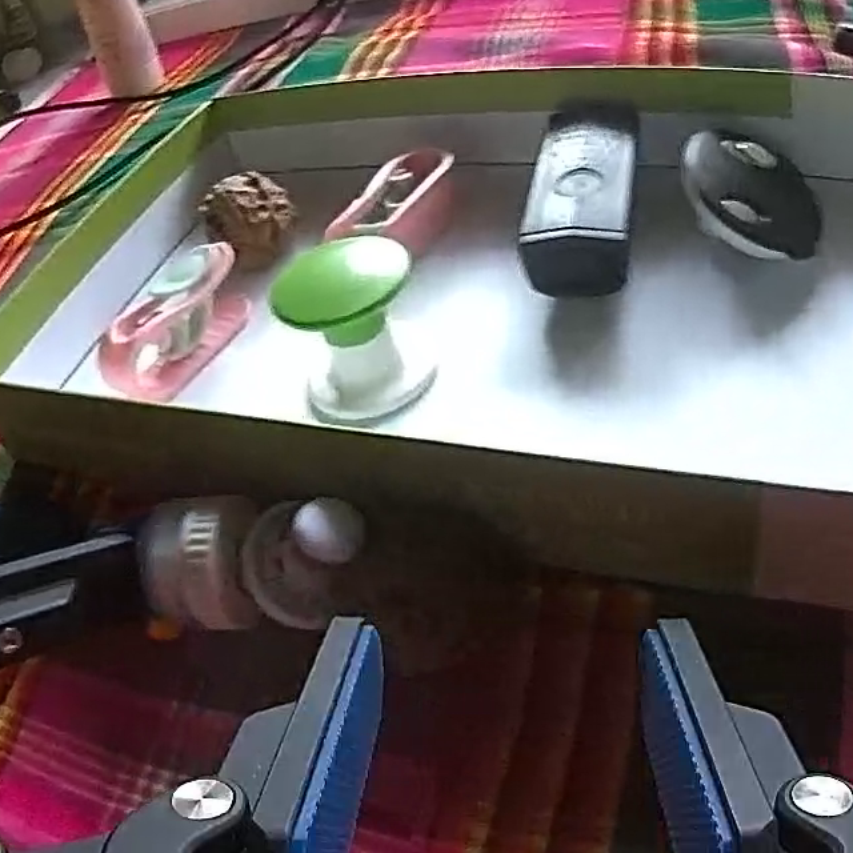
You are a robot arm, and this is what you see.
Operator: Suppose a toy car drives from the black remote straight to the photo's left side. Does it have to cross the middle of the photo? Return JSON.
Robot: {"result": "yes"}
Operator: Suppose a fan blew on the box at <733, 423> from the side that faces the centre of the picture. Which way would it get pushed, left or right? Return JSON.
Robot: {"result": "right"}
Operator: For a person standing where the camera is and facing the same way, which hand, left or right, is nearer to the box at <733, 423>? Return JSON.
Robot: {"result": "right"}
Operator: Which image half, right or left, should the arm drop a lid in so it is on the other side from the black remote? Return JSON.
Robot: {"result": "left"}
